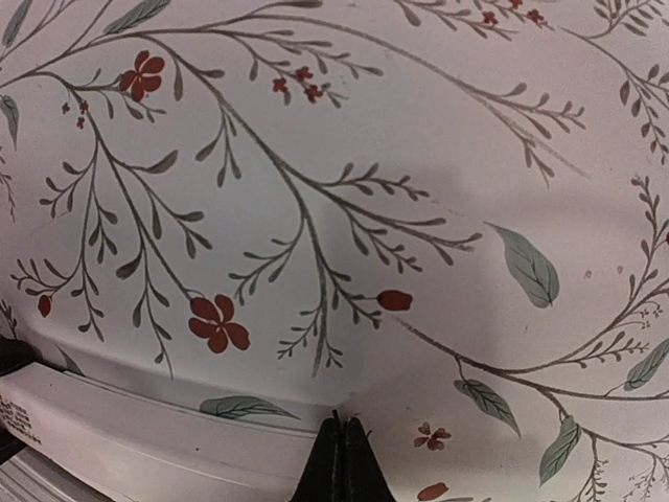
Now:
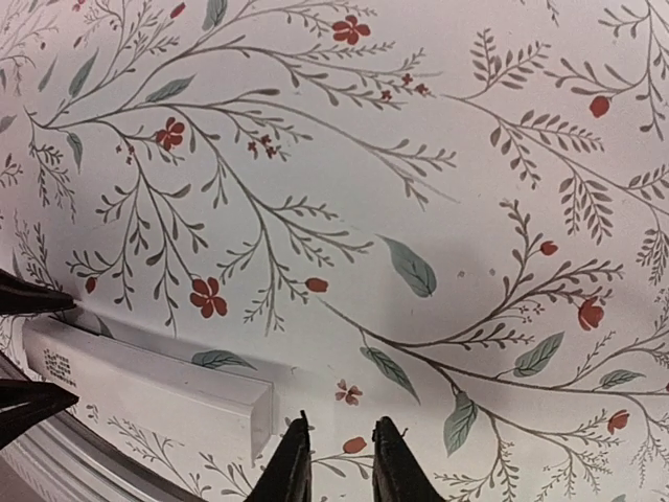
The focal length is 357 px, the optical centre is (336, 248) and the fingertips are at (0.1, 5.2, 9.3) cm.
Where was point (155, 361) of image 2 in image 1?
[145, 414]
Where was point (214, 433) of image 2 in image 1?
out of view
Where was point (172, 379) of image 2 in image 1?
[175, 443]
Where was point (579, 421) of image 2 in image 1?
out of view
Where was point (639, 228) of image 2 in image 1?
out of view
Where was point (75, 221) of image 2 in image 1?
[15, 218]
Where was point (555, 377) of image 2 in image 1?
[660, 384]
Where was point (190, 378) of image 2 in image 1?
[202, 441]
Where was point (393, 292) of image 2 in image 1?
[505, 303]
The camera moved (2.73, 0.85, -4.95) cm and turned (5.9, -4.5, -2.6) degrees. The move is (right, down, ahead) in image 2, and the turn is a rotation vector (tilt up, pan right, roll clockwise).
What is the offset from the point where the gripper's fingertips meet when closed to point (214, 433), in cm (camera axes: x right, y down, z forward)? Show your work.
In image 1: out of view, so can't triangulate
Depth ≈ 11.8 cm
Right of the camera ≈ -4.6 cm
Down from the camera ≈ 7.0 cm
Offset = (right, down, depth) - fingertips = (-4.6, 7.0, 11.8) - (0.1, 5.2, 9.3) = (-4.7, 1.8, 2.5) cm
Would closing now pinch that exact spot? no
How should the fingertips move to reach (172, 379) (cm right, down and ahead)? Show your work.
In image 1: (175, 443)
Lens distortion: too large to triangulate
Depth ≈ 12.8 cm
Right of the camera ≈ -6.6 cm
Down from the camera ≈ 5.3 cm
Offset = (right, down, depth) - fingertips = (-6.6, 5.3, 12.8) - (0.1, 5.2, 9.3) = (-6.7, 0.1, 3.5) cm
Would closing now pinch that exact spot? no
